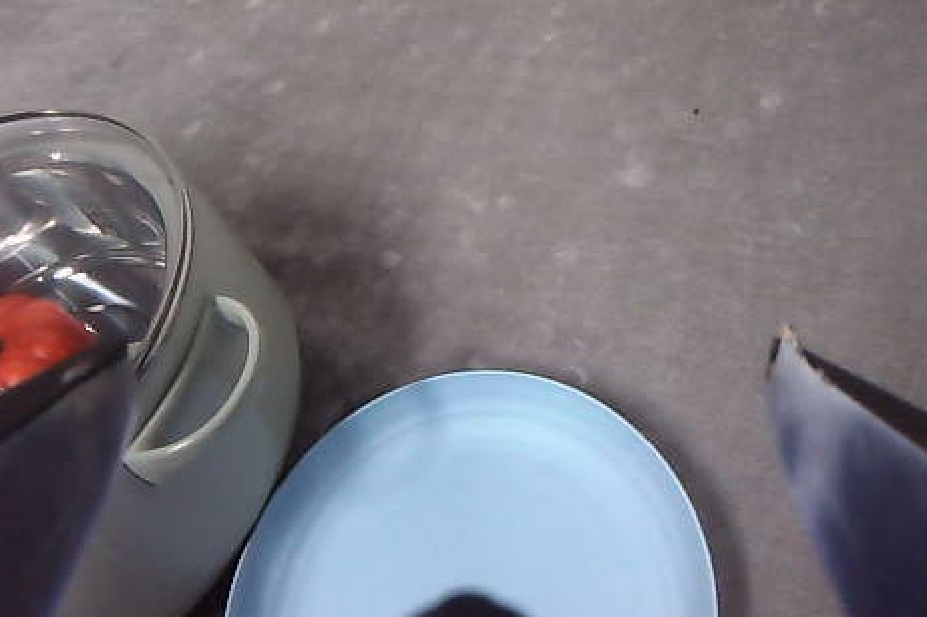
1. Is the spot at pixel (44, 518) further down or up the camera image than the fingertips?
down
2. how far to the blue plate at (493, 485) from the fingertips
roughly 30.0 centimeters
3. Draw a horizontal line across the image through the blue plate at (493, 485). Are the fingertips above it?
yes
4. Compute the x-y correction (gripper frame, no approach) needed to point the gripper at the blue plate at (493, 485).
right 1.8 centimeters and down 20.4 centimeters
